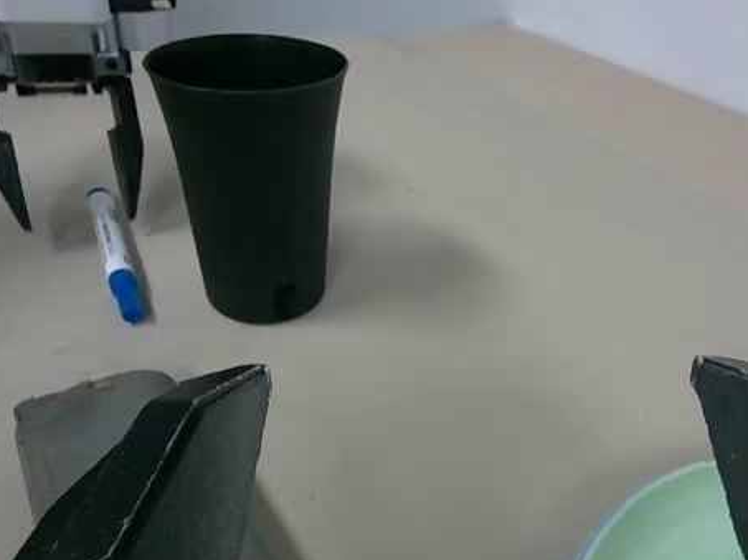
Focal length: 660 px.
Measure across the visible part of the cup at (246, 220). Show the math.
Physical size ≈ 12.8 cm
Endpoints: (246, 35), (246, 322)
Size in pixels = 322 - 35 = 287 px
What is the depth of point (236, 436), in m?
0.091
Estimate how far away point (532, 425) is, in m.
0.262
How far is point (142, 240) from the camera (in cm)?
34.9
